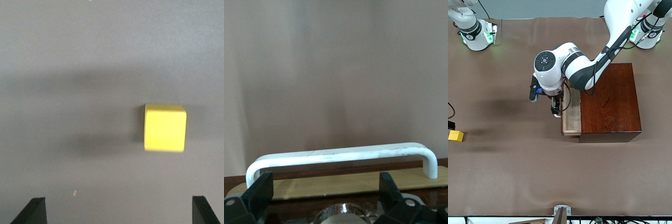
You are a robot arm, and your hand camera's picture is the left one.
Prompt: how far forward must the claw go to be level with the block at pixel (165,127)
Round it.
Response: 14 centimeters

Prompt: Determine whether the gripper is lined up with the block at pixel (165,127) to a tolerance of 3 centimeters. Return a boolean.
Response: False

